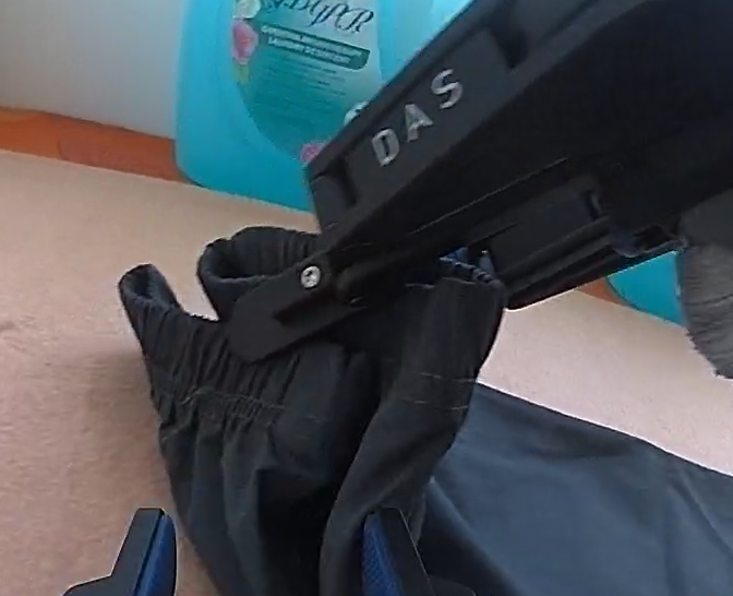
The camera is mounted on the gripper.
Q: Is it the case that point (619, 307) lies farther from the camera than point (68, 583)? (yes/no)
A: yes
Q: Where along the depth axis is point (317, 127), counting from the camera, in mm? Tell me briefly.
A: Looks like 405 mm.
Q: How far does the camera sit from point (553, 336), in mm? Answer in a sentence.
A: It's roughly 376 mm from the lens.
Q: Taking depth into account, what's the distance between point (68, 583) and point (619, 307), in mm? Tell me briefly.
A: ~417 mm
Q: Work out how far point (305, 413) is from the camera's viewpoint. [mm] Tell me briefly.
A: Approximately 144 mm.
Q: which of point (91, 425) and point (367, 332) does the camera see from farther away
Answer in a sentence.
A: Point (91, 425) is further.
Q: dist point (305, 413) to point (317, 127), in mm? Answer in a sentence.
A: It's about 292 mm.
